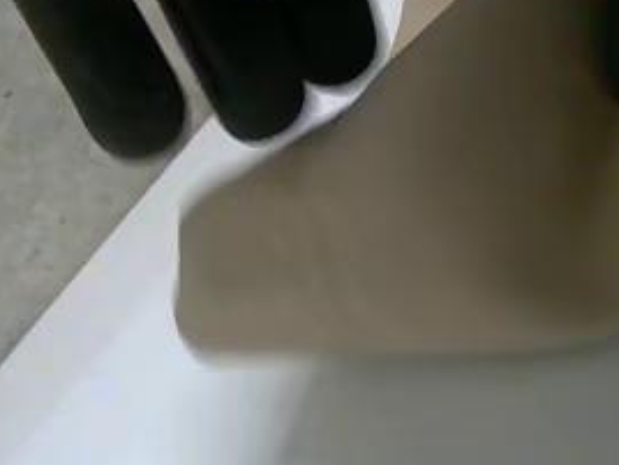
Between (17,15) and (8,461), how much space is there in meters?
0.260

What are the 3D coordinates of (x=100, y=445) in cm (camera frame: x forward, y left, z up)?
(25.0, 5.5, -5.6)

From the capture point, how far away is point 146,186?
511mm

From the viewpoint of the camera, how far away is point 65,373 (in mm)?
342

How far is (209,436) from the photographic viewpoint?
197 mm

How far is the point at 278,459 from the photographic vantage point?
0.167 m

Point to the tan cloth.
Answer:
(430, 220)

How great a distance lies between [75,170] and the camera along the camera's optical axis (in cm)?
49.3

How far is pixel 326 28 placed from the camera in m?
0.136

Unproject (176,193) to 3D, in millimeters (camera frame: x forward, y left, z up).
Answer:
(429, 61, 19)

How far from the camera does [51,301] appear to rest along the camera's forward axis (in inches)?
18.97

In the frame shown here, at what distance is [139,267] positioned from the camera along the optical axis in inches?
14.74
